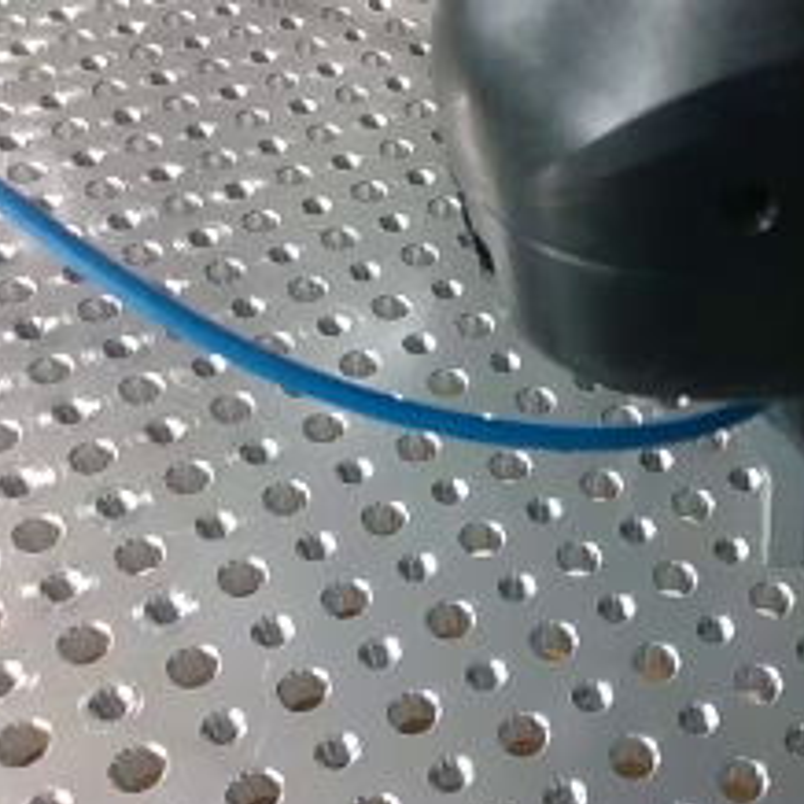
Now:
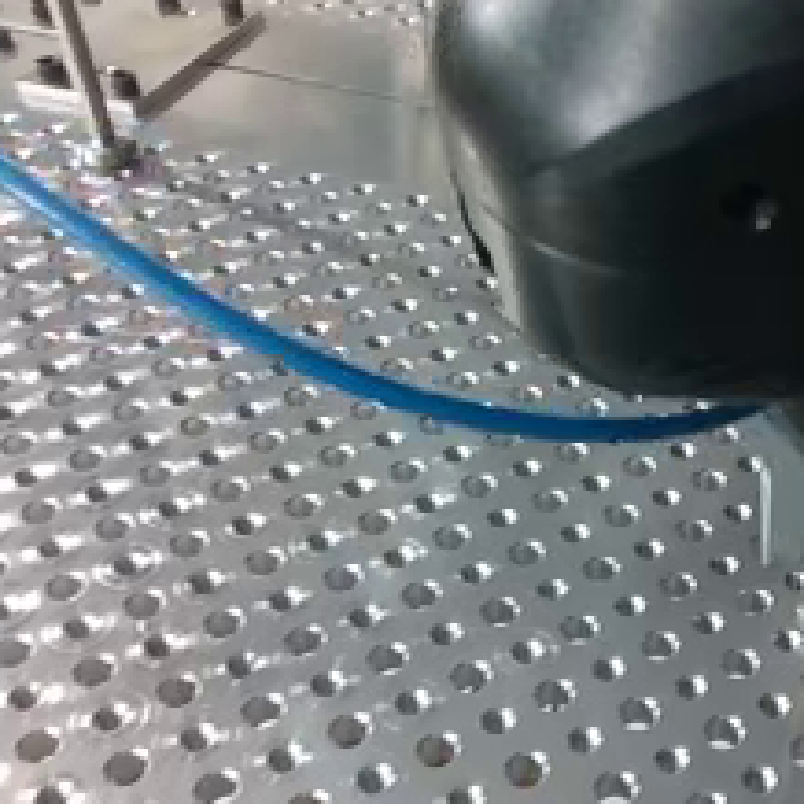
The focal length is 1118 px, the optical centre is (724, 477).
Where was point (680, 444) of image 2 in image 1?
hidden
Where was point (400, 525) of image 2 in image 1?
[207, 209]
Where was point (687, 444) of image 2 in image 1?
hidden
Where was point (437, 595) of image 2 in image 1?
[244, 274]
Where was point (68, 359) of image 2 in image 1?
out of view
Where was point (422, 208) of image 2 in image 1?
out of view
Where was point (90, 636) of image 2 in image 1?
out of view
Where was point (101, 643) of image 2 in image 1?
out of view
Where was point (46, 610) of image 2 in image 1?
out of view
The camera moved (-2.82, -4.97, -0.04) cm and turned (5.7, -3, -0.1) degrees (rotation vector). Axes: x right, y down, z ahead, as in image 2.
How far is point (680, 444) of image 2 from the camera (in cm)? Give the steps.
Same point in image 1: hidden, so can't triangulate
Estimated depth ≈ 31.6 cm
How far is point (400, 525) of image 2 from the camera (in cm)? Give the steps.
Same point in image 1: (207, 209)
Lens distortion: small
Corrected for the turn = (207, 209) rotated by (-5.7, 3, 0.1) degrees = (285, 328)
Disparity in y = 328 - 525 = -197 px
Pixels from centre = 328 - 477 = -149 px
Depth = (focal length · move down - pixels from centre · move ahead) / disparity = (1118 · (-4.97) - (-149) · (-0.04)) / (-197) = (-5556.46 - 5.96) / (-197) = -5562.42 / (-197) = 28.2 cm
